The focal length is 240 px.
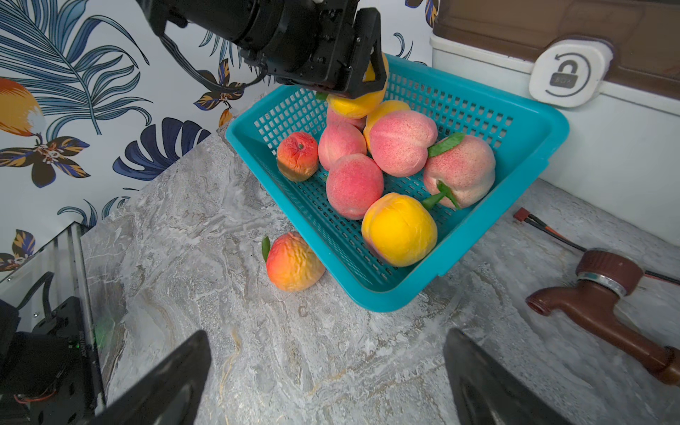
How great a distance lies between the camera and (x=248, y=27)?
7.36 inches

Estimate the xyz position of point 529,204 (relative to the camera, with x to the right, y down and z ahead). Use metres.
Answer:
(0.248, -0.004, 0.294)

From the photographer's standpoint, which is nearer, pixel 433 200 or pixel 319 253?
pixel 319 253

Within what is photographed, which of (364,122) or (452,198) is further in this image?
(364,122)

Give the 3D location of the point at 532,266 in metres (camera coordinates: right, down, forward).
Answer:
(0.222, 0.059, 0.259)

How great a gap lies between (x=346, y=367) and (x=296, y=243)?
0.445 ft

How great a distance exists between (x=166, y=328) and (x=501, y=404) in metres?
0.40

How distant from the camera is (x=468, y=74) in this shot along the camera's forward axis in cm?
29.1

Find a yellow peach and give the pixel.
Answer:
[353, 105]

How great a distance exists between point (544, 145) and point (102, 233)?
716 millimetres

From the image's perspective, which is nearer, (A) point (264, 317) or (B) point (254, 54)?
(B) point (254, 54)

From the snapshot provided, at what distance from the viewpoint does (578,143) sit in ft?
0.79

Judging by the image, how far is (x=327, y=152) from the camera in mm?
347

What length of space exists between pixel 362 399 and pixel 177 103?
0.64m

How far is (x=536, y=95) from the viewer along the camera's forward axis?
23.2 centimetres

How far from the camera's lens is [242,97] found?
0.65m

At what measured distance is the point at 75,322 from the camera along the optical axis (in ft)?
1.20

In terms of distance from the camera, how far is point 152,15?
149mm
